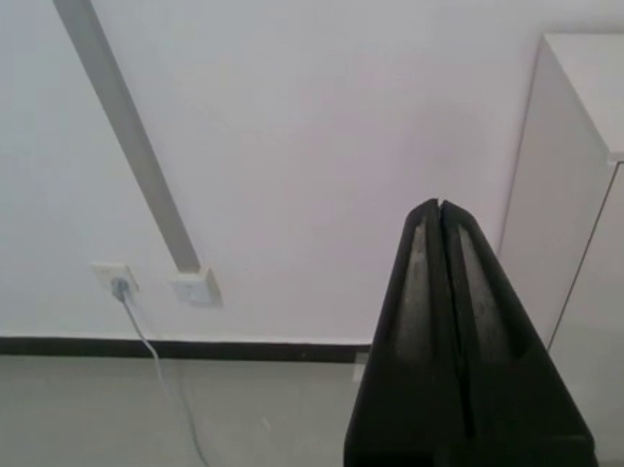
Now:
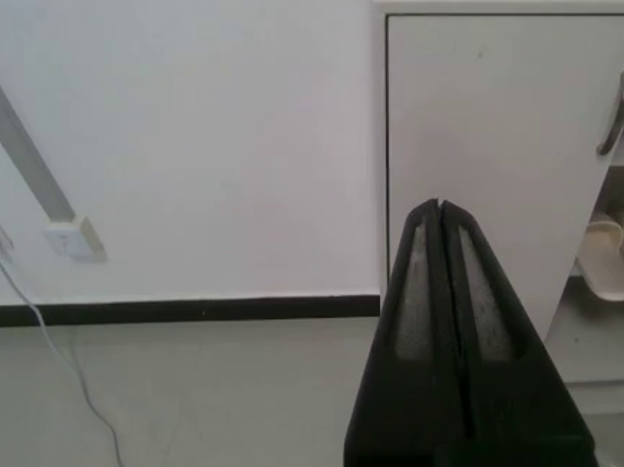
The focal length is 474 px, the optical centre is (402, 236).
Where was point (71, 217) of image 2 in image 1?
[197, 268]
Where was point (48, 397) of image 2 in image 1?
[164, 432]
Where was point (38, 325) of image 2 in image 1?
[151, 358]
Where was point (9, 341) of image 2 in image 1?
[124, 372]
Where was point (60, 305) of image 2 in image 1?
[173, 342]
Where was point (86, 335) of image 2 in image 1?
[195, 371]
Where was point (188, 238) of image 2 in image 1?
[304, 290]
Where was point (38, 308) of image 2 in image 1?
[150, 343]
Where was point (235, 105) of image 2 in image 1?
[373, 176]
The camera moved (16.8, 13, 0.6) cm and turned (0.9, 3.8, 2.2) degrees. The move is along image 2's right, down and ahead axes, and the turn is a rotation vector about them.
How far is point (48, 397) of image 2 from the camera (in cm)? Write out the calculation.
In image 1: (164, 432)
Lens distortion: small
Corrected for the turn = (164, 432) rotated by (-0.9, -3.8, -2.2) degrees = (130, 458)
Shift in x = 130 − 48 = 82 px
Pixels from centre = 130 − 402 = -272 px
Depth = (focal length × move right − pixels from centre × move ahead) / shift = (474 × 16.8 − (-272) × 0.6) / 82 = (7963.2 − (-163.2)) / 82 = 8126.4 / 82 = 99.1 cm
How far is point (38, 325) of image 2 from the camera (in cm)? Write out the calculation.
In image 1: (151, 358)
Lens distortion: small
Corrected for the turn = (151, 358) rotated by (-0.9, -3.8, -2.2) degrees = (113, 381)
Shift in x = 113 − 38 = 75 px
Pixels from centre = 113 − 402 = -289 px
Depth = (focal length × move right − pixels from centre × move ahead) / shift = (474 × 16.8 − (-289) × 0.6) / 75 = (7963.2 − (-173.4)) / 75 = 8136.6 / 75 = 108.5 cm
